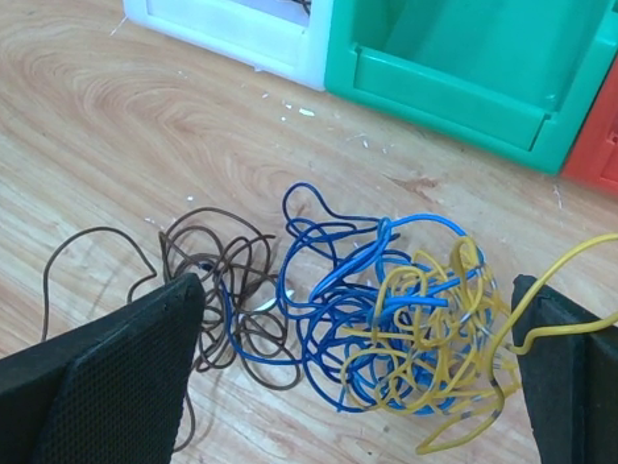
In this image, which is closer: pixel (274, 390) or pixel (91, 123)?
Pixel (274, 390).
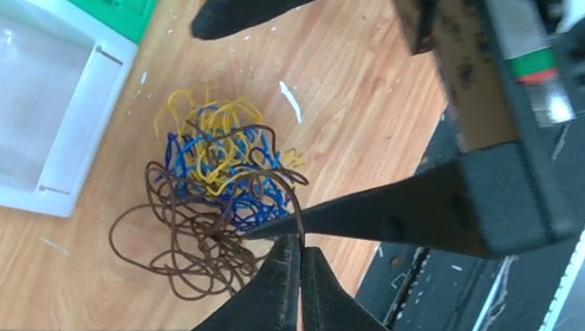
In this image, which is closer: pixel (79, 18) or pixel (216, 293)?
Pixel (79, 18).
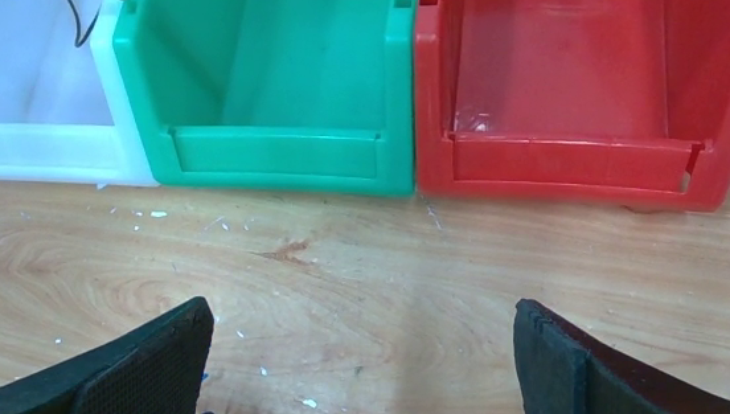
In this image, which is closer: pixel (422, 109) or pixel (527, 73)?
Pixel (422, 109).
